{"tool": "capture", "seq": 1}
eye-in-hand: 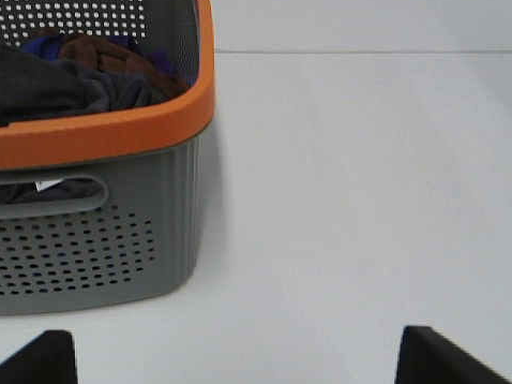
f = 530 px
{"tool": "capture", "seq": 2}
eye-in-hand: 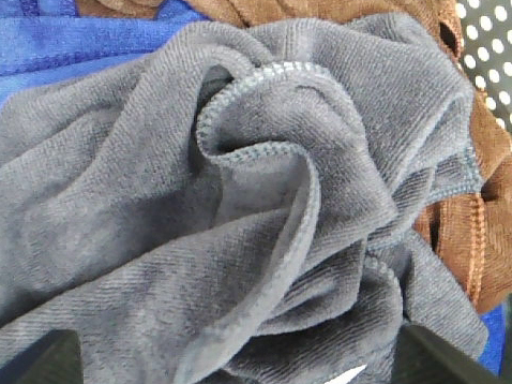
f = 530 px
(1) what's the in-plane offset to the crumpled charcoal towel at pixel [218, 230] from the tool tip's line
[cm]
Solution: Left: 0.5 centimeters, up: 0.9 centimeters.
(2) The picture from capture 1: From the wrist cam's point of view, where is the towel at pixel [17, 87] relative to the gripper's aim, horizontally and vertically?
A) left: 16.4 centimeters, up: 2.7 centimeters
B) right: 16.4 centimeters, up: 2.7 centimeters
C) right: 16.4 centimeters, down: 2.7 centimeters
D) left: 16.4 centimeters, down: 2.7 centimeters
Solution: A) left: 16.4 centimeters, up: 2.7 centimeters
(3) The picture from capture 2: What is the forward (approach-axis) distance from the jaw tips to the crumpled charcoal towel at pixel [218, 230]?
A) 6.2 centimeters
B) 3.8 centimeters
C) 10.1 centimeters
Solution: A) 6.2 centimeters
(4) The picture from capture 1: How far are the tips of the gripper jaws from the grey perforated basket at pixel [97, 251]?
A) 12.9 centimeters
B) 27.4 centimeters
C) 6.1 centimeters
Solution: B) 27.4 centimeters
